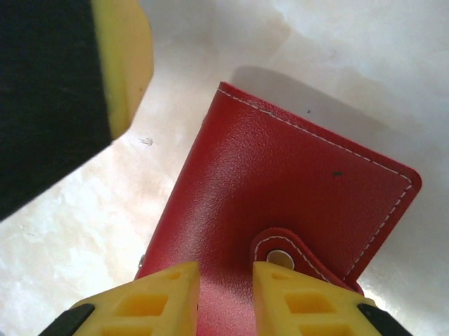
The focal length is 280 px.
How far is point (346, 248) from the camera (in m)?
0.095
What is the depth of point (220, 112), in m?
0.101
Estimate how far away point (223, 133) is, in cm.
10.1
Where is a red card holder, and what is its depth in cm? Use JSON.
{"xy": [269, 182], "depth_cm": 9.9}
